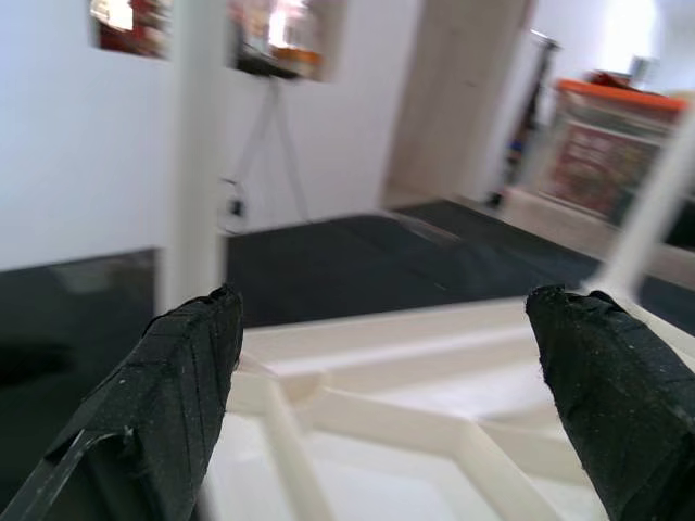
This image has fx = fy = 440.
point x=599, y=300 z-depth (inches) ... 3.5
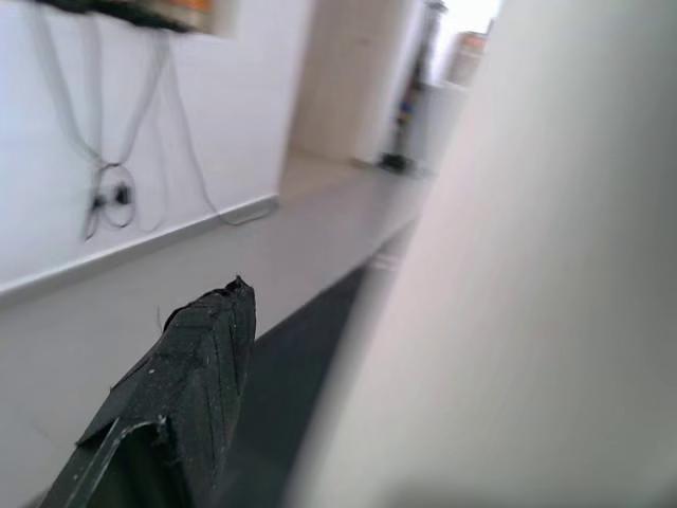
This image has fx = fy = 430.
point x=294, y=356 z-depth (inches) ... 13.5
